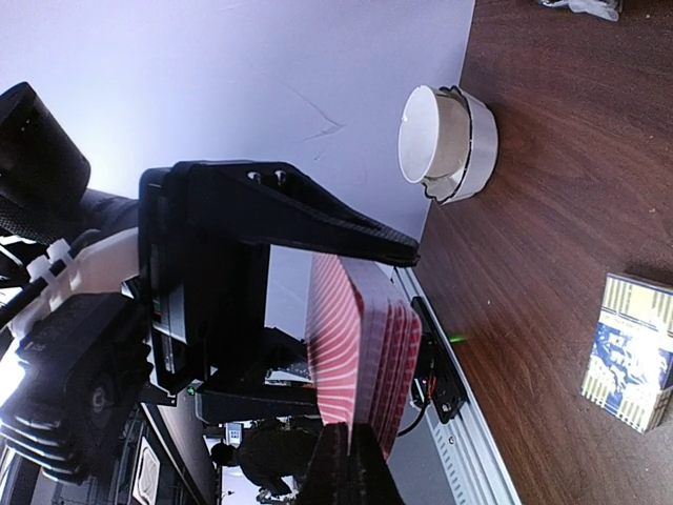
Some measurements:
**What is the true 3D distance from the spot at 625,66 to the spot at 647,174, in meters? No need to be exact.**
0.08 meters.

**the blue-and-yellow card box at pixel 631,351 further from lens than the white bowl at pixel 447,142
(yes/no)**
No.

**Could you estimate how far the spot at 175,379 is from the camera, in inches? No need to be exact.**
6 inches.

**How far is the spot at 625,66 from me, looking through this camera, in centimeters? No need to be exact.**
18 centimeters.

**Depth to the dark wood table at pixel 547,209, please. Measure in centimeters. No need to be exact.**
28 centimeters.

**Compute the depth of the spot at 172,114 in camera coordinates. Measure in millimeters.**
459 millimeters.

